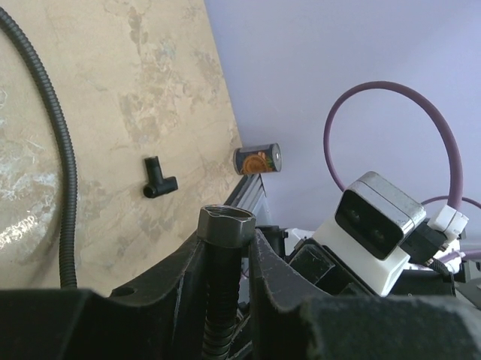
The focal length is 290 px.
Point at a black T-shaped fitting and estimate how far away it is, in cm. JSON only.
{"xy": [159, 187], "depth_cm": 44.9}
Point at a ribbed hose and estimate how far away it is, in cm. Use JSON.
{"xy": [31, 52], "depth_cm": 29.8}
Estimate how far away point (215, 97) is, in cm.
69.5
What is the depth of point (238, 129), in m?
0.857
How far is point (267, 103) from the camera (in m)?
0.798
